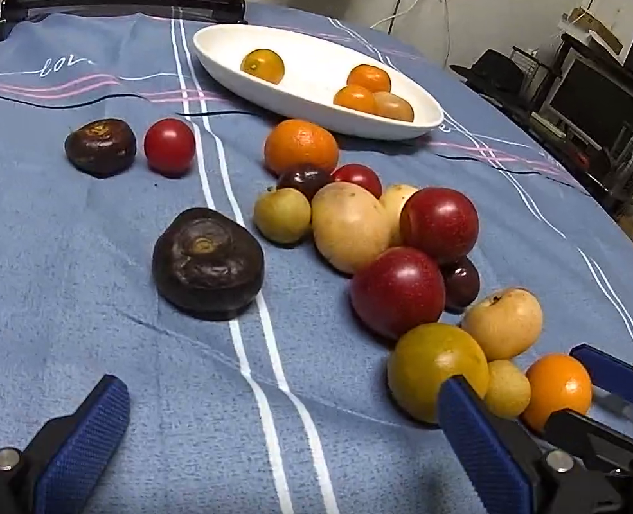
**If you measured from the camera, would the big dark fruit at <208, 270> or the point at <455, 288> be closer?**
The big dark fruit at <208, 270>

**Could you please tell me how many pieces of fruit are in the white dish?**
There are four pieces of fruit in the white dish.

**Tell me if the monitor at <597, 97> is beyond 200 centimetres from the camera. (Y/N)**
N

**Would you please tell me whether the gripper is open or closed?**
The gripper is open.

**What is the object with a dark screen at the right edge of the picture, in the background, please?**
A computer monitor.

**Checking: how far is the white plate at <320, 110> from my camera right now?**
27.0 centimetres

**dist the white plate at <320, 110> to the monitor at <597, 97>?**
157.5 centimetres

